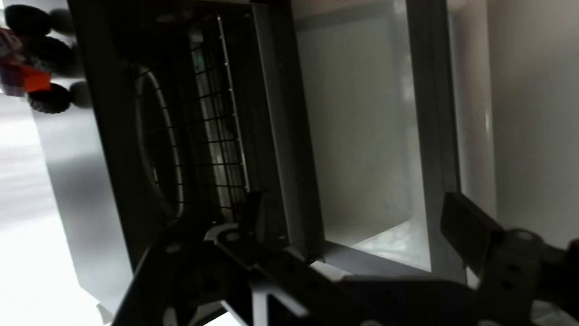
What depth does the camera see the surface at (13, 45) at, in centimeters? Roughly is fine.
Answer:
24cm
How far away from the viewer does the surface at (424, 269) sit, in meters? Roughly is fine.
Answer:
0.26m
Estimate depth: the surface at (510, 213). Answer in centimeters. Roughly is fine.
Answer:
27cm
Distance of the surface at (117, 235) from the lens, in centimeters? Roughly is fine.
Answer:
27cm
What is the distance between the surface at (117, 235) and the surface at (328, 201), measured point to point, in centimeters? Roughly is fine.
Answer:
21cm
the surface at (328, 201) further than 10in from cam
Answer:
Yes
